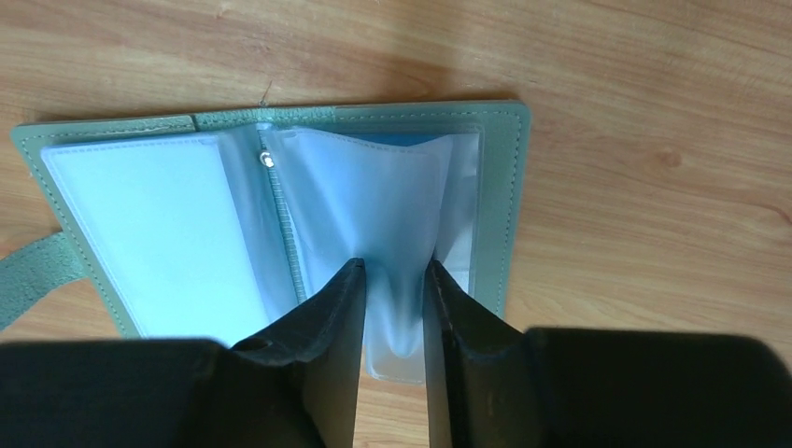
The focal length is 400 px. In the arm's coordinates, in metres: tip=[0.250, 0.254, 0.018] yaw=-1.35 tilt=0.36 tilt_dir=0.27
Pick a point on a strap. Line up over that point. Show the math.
Strap: pixel (42, 266)
Spot straight below the gripper: (375, 270)
Gap right in the picture ≈ -0.120 m
Gap up in the picture ≈ 0.007 m
Picture right, in the arm's axes = (cos(yaw), sin(yaw)) = (cos(-1.35), sin(-1.35)) = (0.219, -0.976)
Picture up, in the arm's axes = (-sin(yaw), cos(yaw)) = (0.976, 0.219)
Move = gap right × picture right + gap up × picture up = -0.120 × (0.219, -0.976) + 0.007 × (0.976, 0.219) = (-0.019, 0.119) m
New position = tip + move = (0.250, 0.254) + (-0.019, 0.119) = (0.231, 0.373) m
Length of the move = √((-0.019)² + 0.119²) = 0.121 m
Already lined up (within 0.02 m)? 0.121 ≥ 0.02, so no
